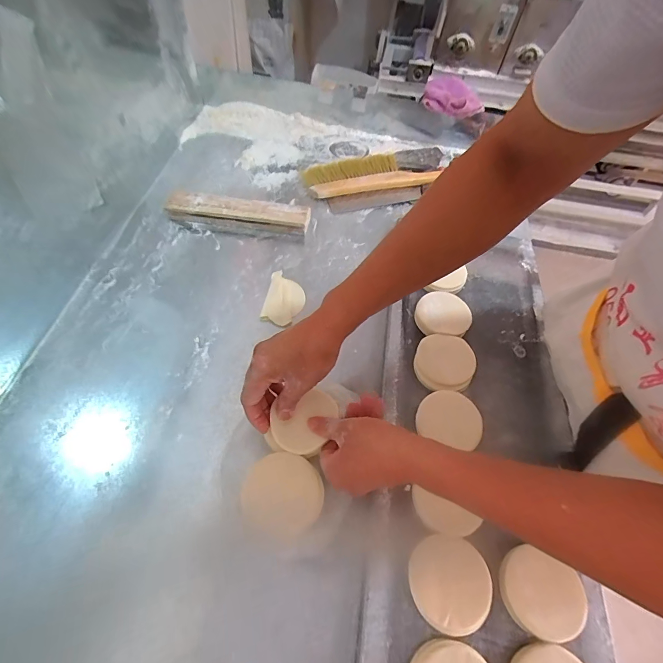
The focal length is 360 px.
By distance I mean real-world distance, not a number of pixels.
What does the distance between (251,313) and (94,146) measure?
36.1 cm

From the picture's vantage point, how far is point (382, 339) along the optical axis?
0.577 m

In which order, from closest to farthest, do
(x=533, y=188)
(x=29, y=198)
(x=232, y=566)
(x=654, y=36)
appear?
1. (x=654, y=36)
2. (x=533, y=188)
3. (x=232, y=566)
4. (x=29, y=198)

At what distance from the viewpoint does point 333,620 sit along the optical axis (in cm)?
38.7

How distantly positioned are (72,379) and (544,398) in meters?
0.700

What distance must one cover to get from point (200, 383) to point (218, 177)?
49.2 cm

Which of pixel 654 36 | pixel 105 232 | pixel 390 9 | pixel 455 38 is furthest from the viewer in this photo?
pixel 390 9

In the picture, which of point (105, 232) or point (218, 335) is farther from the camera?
point (105, 232)

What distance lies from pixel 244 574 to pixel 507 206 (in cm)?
48.8

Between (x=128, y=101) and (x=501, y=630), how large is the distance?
1.036 m

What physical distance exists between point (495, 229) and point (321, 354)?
226 millimetres

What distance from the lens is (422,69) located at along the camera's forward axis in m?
1.549

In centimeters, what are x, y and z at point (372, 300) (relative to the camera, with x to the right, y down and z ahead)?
(4.5, -3.4, 38.9)

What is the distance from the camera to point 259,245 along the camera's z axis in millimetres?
691

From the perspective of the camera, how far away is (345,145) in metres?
0.910

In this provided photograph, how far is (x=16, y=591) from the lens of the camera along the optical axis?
0.376 m

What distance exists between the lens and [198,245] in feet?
2.214

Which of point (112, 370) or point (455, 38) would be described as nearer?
point (112, 370)

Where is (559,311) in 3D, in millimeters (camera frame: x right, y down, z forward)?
(333, -29, 519)

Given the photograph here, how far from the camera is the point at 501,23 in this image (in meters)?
1.394

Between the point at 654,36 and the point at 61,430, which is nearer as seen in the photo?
the point at 654,36

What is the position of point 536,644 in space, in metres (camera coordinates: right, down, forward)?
(0.212, 0.323, 0.367)

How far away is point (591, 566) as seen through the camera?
0.260m
